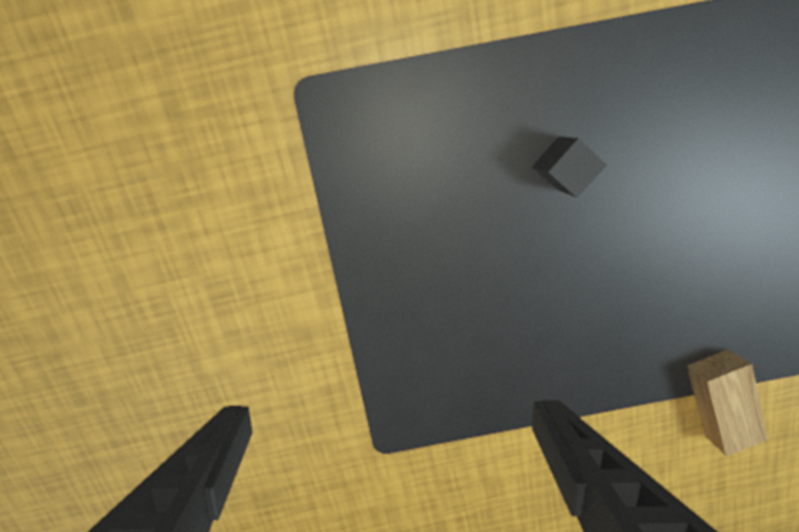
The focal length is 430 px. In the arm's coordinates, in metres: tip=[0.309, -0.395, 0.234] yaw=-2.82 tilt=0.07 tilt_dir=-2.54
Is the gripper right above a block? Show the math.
Block: at (727, 401)
Where the gripper would land: (365, 224)
Gap right in the picture ≈ 0.301 m
Gap up in the picture ≈ -0.162 m
Picture right, in the arm's axes = (cos(yaw), sin(yaw)) = (cos(-2.82), sin(-2.82)) = (-0.949, -0.316)
Picture up, in the arm's axes = (-sin(yaw), cos(yaw)) = (0.316, -0.949)
Move = gap right · picture right + gap up · picture up = 0.301 · (-0.949, -0.316) + (-0.162) · (0.316, -0.949) = (-0.337, 0.059) m
Goal = tip + move = (0.309, -0.395) + (-0.337, 0.059) = (-0.028, -0.336) m
Distance to move = √((-0.337)² + 0.059²) = 0.342 m
Lined up (within 0.02 m)? 0.342 ≥ 0.02, so no
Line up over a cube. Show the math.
Cube: at (568, 165)
Where the gripper would land: (365, 224)
Gap right in the picture ≈ 0.139 m
Gap up in the picture ≈ 0.043 m
Picture right, in the arm's axes = (cos(yaw), sin(yaw)) = (cos(-2.82), sin(-2.82)) = (-0.949, -0.316)
Picture up, in the arm's axes = (-sin(yaw), cos(yaw)) = (0.316, -0.949)
Move = gap right · picture right + gap up · picture up = 0.139 · (-0.949, -0.316) + 0.043 · (0.316, -0.949) = (-0.118, -0.085) m
Goal = tip + move = (0.309, -0.395) + (-0.118, -0.085) = (0.191, -0.480) m
Distance to move = √((-0.118)² + (-0.085)²) = 0.145 m
Already lined up (within 0.02 m)? 0.145 ≥ 0.02, so no
